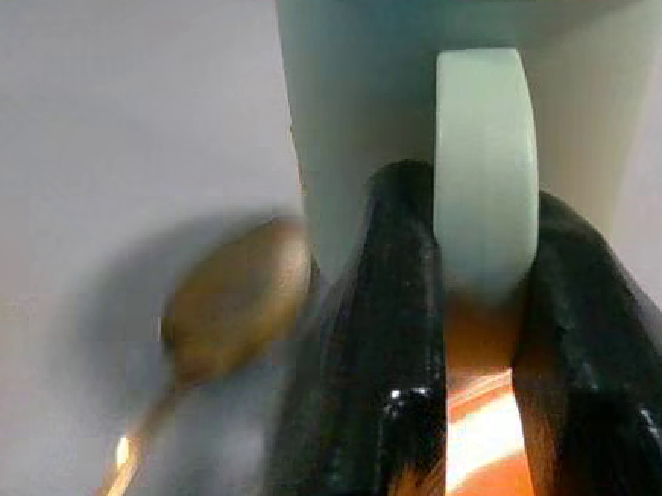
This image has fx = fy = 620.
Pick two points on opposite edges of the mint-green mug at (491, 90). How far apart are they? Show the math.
True size ≈ 7.5 cm
Edges: (283, 60), (637, 111)
Size in the image = sqrt((637 - 283)^2 + (111 - 60)^2) = 358 px
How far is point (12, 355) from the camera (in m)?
0.181
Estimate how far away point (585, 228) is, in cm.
7.6
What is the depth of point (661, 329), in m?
0.065
